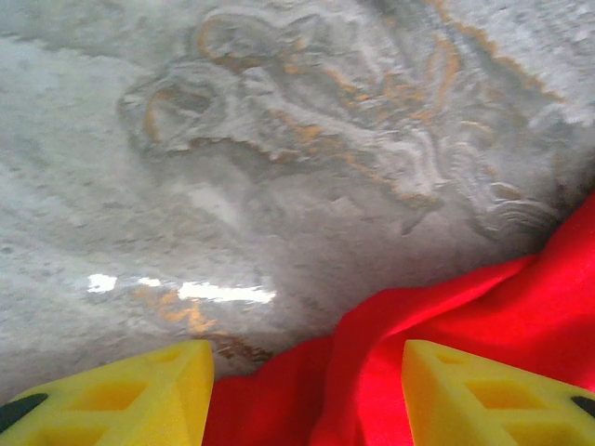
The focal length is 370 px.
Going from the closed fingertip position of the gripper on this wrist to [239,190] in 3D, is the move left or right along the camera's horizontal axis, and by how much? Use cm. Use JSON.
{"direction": "left", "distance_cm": 2.1}

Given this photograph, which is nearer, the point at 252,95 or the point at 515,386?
the point at 515,386

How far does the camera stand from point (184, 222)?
113mm

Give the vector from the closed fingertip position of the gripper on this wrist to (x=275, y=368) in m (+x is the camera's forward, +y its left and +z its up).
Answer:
(0.038, 0.011, -0.017)

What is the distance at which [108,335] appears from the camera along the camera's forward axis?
0.398 feet

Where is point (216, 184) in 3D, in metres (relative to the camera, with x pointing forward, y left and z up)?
(0.111, 0.026, 0.012)

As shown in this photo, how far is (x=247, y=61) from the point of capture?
0.331ft

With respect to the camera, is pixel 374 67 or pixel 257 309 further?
pixel 257 309

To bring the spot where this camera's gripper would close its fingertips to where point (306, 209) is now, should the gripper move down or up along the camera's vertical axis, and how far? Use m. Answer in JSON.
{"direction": "up", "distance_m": 0.040}

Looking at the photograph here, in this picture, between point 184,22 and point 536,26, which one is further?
point 536,26

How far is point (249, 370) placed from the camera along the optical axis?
5.49 inches

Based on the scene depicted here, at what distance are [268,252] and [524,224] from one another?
102 millimetres

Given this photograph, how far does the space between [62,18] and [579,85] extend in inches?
6.32

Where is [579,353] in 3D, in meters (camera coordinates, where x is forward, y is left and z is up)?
(0.125, -0.096, -0.045)

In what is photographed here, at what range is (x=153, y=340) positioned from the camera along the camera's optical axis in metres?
0.126

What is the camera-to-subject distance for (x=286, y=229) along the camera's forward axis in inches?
4.79

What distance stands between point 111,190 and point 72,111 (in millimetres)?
23

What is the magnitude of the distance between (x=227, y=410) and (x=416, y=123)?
11.4 centimetres

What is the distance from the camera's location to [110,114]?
9.8 centimetres

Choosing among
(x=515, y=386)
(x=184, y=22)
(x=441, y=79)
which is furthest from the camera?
(x=441, y=79)

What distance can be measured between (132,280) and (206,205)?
3.5cm

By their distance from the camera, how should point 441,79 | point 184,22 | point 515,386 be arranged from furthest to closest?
1. point 441,79
2. point 184,22
3. point 515,386

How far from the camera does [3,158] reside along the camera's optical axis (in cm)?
9.6

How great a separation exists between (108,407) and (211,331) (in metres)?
0.060

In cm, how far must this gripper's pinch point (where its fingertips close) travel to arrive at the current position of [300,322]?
4.4

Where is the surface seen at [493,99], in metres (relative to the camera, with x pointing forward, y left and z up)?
(0.121, -0.064, 0.041)

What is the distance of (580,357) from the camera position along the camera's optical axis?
0.409 ft
